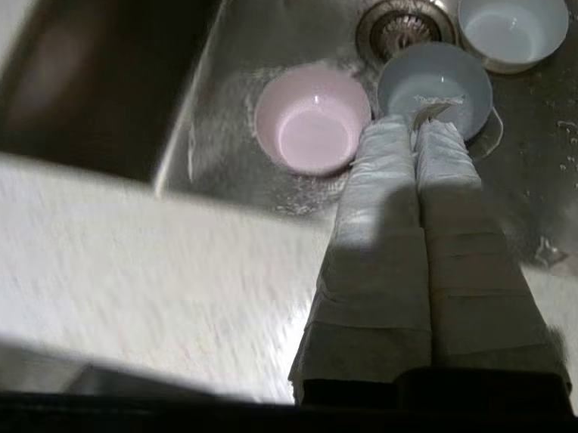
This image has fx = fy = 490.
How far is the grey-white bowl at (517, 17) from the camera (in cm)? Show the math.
True size: about 11.7 cm
Edges: (461, 33), (567, 4)
Size in pixels = sqrt((567 - 461)^2 + (33 - 4)^2) = 110 px
Distance = focal length * true size / size in pixels = 490 * 11.7 / 110 = 52.1 cm
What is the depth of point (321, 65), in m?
0.528
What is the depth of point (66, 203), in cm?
30.0
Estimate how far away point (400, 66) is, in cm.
53.1
